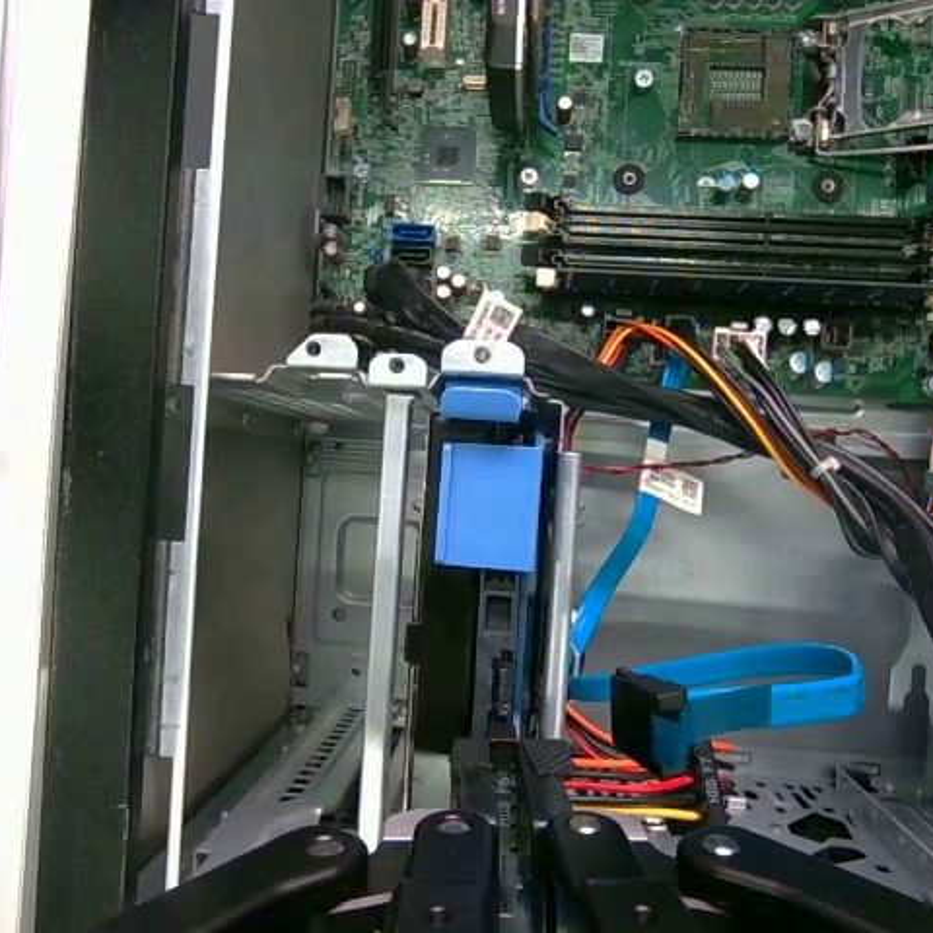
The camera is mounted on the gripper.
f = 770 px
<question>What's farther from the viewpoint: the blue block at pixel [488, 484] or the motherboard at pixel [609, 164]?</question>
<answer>The motherboard</answer>
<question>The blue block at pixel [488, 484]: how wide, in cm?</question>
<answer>2.1 cm</answer>
